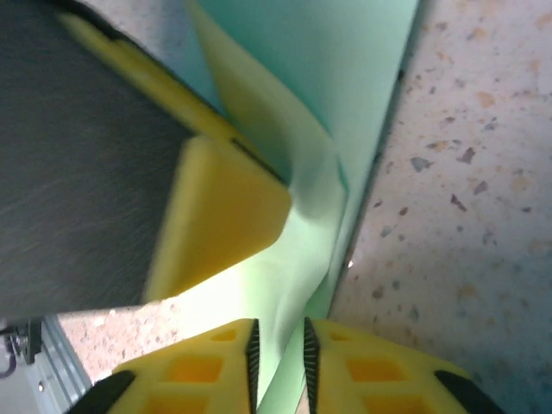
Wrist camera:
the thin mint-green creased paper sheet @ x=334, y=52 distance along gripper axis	3.0 cm
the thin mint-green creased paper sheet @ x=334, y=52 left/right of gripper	right
